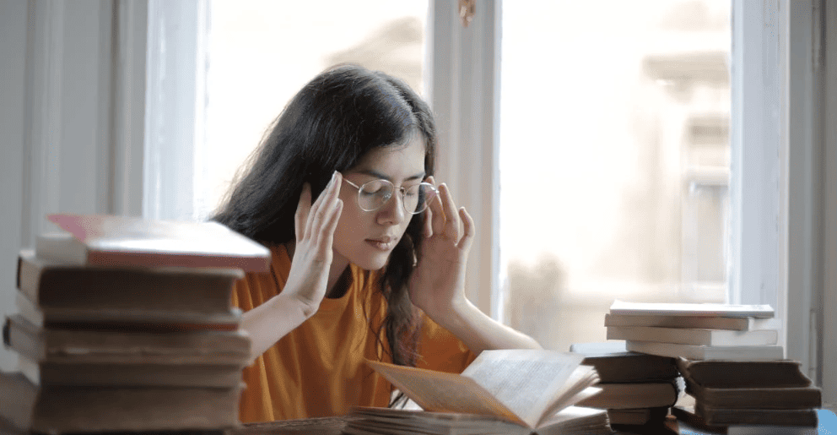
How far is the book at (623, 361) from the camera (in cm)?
230.8
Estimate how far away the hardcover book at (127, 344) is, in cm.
187.2
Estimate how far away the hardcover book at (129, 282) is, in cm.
188.1
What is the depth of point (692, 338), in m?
2.27
